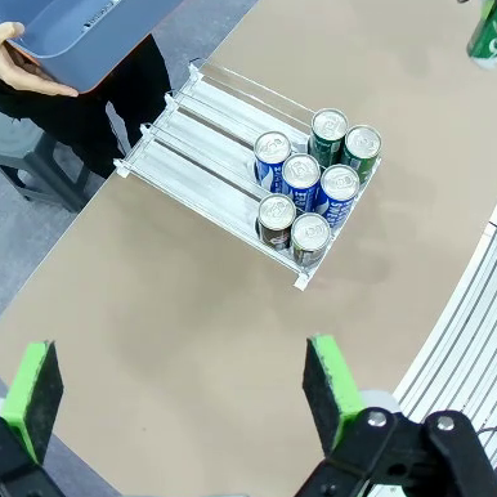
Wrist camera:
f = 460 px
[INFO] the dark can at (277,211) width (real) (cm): 4.7
